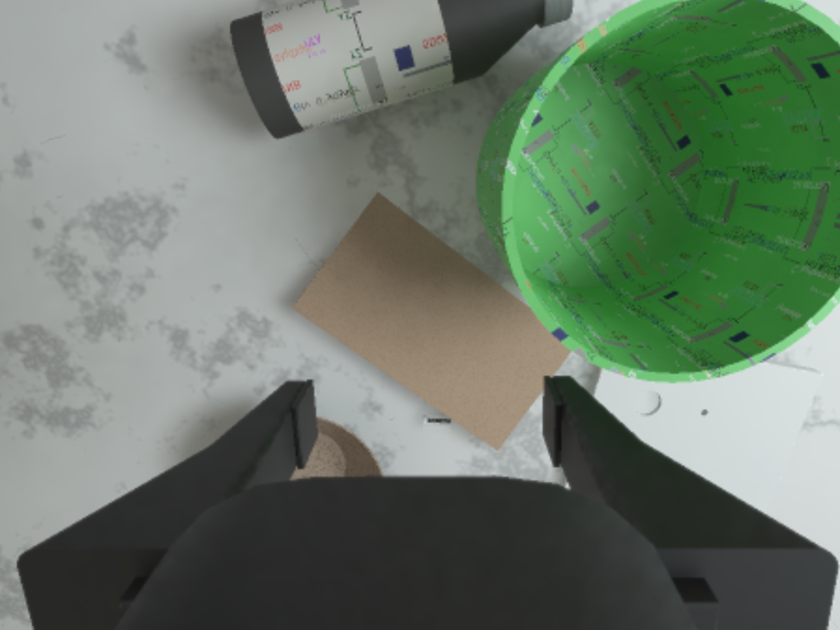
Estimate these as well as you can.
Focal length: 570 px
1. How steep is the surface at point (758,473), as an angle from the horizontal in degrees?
0
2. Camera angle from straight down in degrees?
17
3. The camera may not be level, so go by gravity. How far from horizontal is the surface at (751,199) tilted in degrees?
87
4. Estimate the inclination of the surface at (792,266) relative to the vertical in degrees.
2
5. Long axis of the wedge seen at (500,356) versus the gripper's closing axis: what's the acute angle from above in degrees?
40
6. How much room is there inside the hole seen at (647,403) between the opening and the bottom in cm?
0.3
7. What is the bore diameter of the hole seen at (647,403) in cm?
1.7
